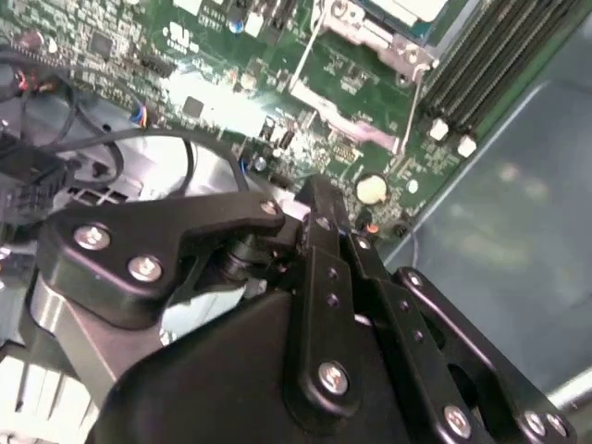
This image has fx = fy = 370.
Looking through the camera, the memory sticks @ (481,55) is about 19.9 centimetres away.
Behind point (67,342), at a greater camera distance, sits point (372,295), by 3.1 centimetres.
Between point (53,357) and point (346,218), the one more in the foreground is point (53,357).
